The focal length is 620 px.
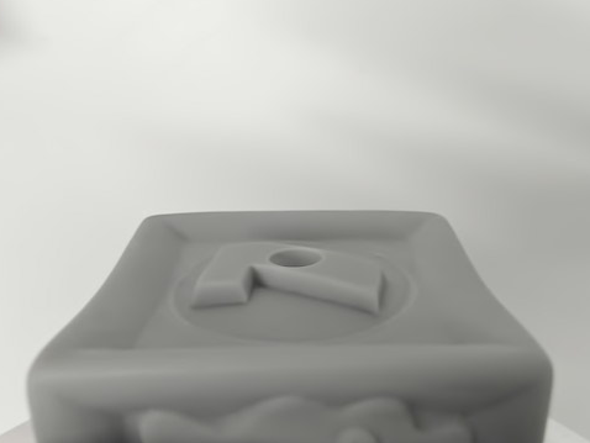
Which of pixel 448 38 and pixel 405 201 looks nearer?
pixel 448 38

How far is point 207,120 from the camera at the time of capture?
0.275 m

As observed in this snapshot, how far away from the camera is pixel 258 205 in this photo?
286 mm

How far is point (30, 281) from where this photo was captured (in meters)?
0.299

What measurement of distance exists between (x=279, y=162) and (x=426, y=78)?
0.241ft

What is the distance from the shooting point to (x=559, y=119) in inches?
10.67

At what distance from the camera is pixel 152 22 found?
10.35 inches

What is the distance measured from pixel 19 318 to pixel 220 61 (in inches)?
6.20

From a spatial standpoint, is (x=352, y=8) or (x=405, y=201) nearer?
(x=352, y=8)

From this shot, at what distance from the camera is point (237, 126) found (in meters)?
0.275

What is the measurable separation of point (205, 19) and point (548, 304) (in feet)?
0.670

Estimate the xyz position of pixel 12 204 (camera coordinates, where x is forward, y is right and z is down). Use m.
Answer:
(0.288, -0.128, -0.008)

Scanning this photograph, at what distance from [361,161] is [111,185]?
0.113 m

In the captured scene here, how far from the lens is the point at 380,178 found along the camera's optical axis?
28.1cm

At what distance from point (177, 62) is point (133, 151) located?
0.044 metres

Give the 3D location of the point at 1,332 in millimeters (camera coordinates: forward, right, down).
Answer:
(307, -141, 53)

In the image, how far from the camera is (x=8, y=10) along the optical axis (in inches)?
10.35

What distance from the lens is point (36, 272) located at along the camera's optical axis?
11.72 inches

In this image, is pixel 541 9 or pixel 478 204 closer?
pixel 541 9

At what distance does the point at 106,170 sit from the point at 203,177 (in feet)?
0.141

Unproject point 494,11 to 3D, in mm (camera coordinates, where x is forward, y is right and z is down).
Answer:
(258, 83, -87)
